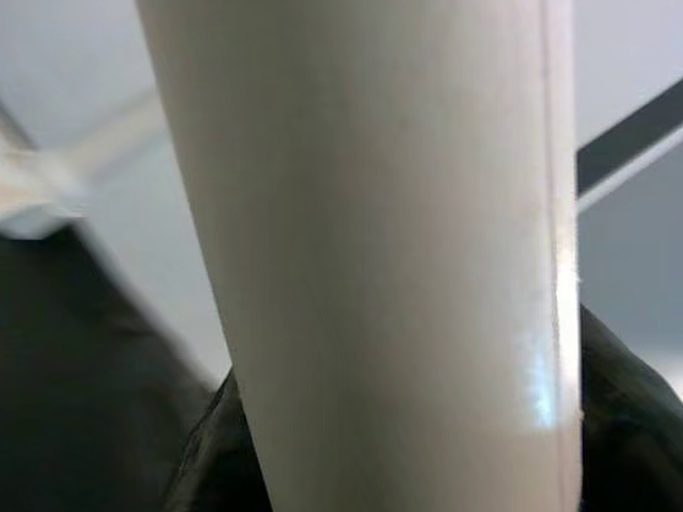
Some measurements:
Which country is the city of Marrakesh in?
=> Morocco
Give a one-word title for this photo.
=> Closeup
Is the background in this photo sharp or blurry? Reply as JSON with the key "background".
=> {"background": "blurry"}
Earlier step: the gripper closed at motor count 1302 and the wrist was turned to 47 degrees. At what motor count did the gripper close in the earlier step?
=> Motor count 1302
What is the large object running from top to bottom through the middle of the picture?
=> It is a smooth, off-white object shaped like a tube or cylinder.
Looking at this photo, what's the depth of the spot at pixel 289,301?
=> Roughly 6 cm
